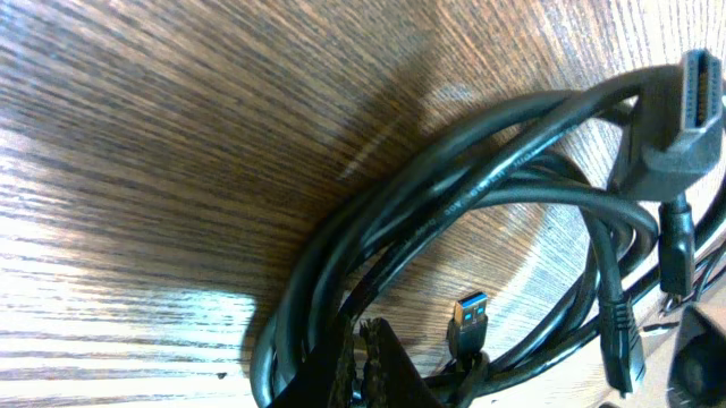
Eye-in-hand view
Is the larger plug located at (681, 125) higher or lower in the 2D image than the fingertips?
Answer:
higher
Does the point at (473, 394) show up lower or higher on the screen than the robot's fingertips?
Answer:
lower
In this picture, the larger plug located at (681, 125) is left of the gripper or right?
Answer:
right
